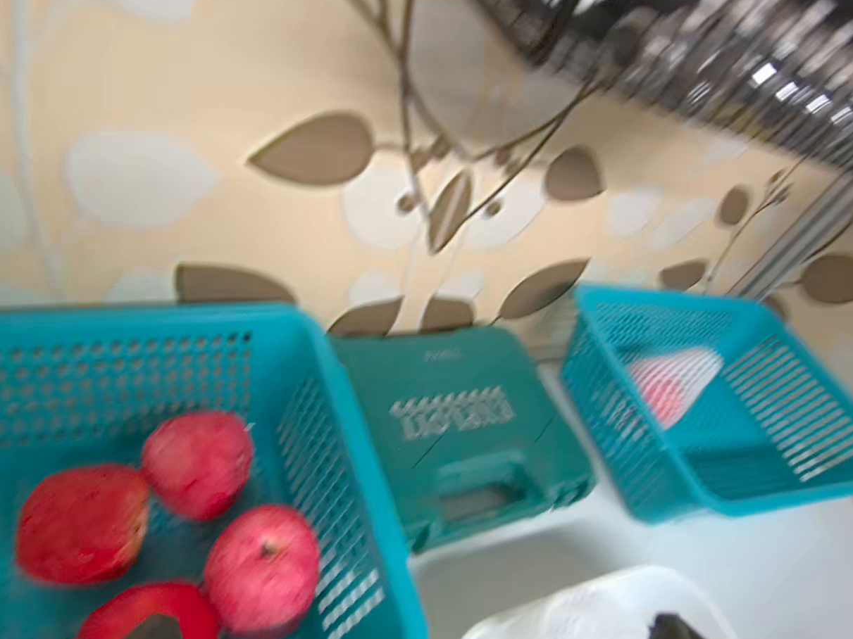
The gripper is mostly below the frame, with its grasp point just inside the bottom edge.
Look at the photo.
**Question:** The green tool case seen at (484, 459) is on the left or the right of the end effector?
**Answer:** right

**Question:** The round red-pink apple seen at (263, 556) is on the left or the right of the end effector?
**Answer:** left

**Question:** In the direction the gripper is pointing, how far off is the round red-pink apple seen at (263, 556) in inches? Digits only.
**Answer:** 5.5

**Question:** Given the gripper's current pointing direction, how far ahead of the fingertips is the green tool case in inches? Digits only.
**Answer:** 10.3

